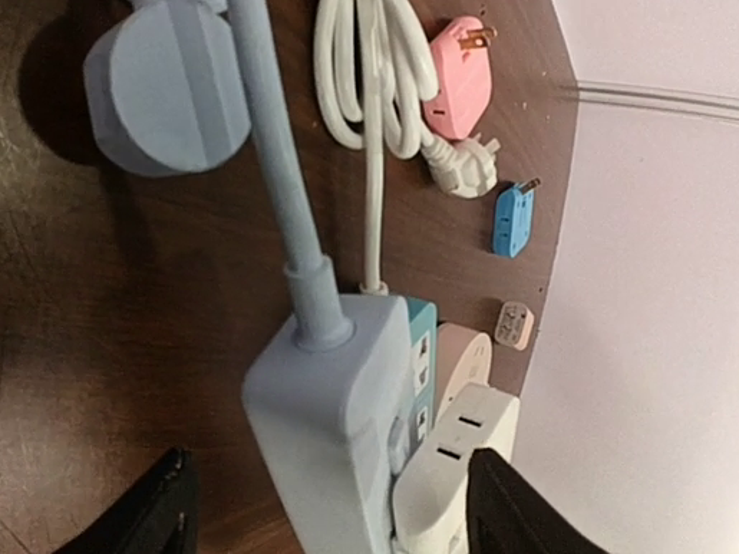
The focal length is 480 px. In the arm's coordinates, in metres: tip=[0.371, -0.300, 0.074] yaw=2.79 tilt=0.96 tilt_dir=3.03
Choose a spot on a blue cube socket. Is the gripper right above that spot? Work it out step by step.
Blue cube socket: at (514, 203)
Going straight down, the gripper lands at: (332, 473)
Error right in the picture ≈ 0.314 m
Error up in the picture ≈ 0.007 m
Picture right, in the arm's axes = (cos(yaw), sin(yaw)) = (cos(2.79), sin(2.79)) = (-0.939, 0.344)
Picture up, in the arm's axes = (-sin(yaw), cos(yaw)) = (-0.344, -0.939)
Move = error right × picture right + error up × picture up = 0.314 × (-0.939, 0.344) + 0.007 × (-0.344, -0.939) = (-0.297, 0.101) m
Target = tip + move = (0.371, -0.300) + (-0.297, 0.101) = (0.074, -0.199) m
Length of the move = √((-0.297)² + 0.101²) = 0.314 m
Lined up (within 0.02 m)? 0.314 ≥ 0.02, so no
